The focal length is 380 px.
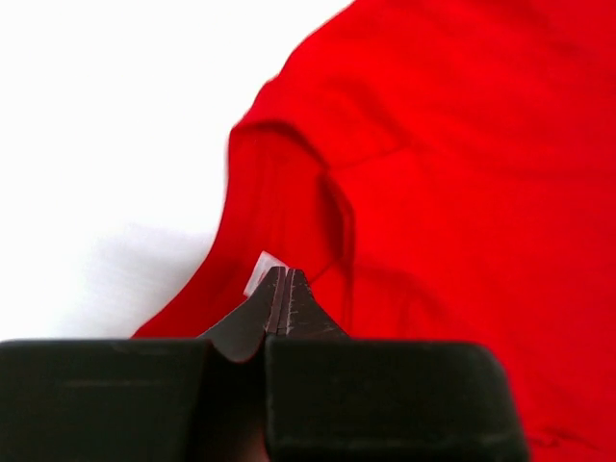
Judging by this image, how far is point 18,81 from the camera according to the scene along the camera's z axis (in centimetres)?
17.9

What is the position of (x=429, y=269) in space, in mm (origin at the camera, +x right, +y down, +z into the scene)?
(76, 20, 222)

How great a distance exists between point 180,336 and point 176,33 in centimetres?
15.7

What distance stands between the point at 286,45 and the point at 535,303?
0.214 m

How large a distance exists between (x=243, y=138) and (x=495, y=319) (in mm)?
185

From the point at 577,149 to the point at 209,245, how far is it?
22.5cm

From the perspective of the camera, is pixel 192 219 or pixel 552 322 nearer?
pixel 192 219

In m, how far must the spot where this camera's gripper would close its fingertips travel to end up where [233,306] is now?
0.070

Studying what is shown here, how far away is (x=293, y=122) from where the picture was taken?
193 millimetres

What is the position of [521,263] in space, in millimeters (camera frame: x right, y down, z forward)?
(136, 18, 231)

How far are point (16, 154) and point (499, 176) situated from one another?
25.9cm

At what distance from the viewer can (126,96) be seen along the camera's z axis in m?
0.187

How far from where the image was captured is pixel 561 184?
22.7cm

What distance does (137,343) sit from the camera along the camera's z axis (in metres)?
0.035

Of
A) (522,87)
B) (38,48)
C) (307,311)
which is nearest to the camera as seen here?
(307,311)

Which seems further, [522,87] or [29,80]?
[522,87]

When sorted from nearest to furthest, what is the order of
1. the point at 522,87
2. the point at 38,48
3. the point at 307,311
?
the point at 307,311 → the point at 38,48 → the point at 522,87

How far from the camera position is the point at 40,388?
3.2 centimetres

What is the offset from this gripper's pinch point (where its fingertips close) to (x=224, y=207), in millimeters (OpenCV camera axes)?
(-35, -31, 50)

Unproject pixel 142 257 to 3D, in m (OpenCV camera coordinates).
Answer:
(-0.083, 0.012, 0.199)

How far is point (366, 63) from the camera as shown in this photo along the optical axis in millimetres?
199

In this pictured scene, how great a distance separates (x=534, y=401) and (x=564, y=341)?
0.044 meters

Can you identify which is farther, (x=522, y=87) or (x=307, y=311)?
(x=522, y=87)

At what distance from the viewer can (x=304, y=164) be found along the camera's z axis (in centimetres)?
20.2

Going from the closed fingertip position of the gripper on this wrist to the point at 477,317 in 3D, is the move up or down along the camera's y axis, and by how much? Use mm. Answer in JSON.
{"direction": "down", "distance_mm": 34}

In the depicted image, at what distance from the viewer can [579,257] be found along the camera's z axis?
236 mm

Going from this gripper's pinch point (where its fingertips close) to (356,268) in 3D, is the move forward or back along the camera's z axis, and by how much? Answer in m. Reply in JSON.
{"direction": "forward", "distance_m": 0.065}
